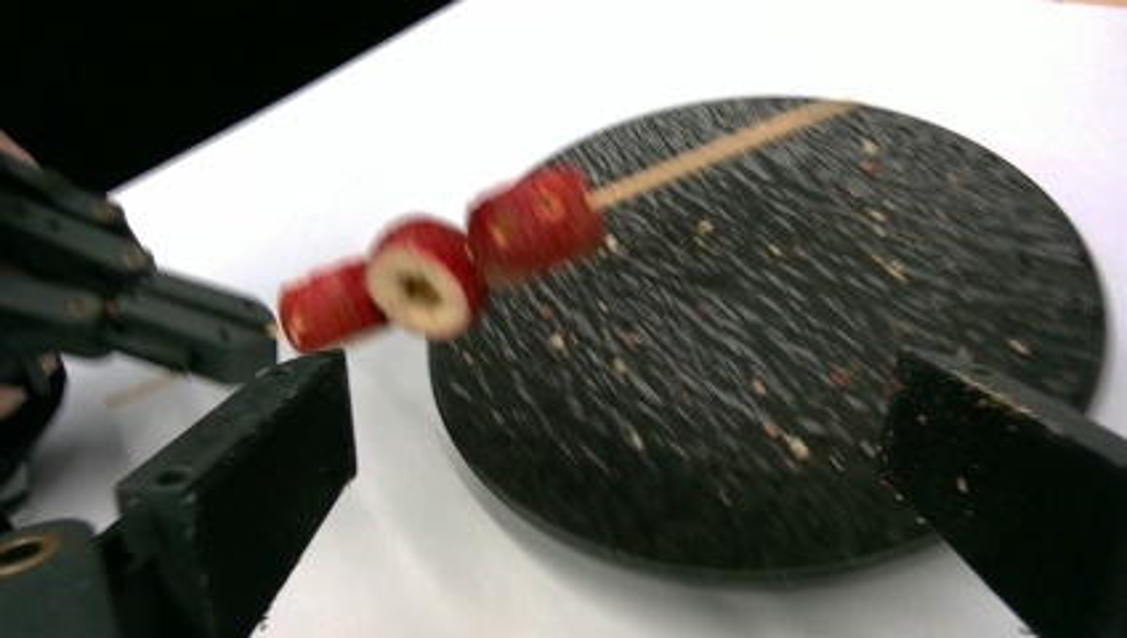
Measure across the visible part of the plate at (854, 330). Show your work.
Actual span ≈ 18.5 cm
Opposite edges: (491, 488), (1084, 246)
Span in pixels = √((1084 - 491)² + (488 - 246)²) = 640 px
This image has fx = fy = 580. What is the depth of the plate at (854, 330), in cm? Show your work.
Distance = focal length × actual span / span in pixels = 580 × 18.5 / 640 = 16.8 cm
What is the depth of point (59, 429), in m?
0.27
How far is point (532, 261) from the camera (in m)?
0.13
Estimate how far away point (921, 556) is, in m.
0.15
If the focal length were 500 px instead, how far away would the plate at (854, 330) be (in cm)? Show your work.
Distance = focal length × actual span / span in pixels = 500 × 18.5 / 640 = 14.5 cm
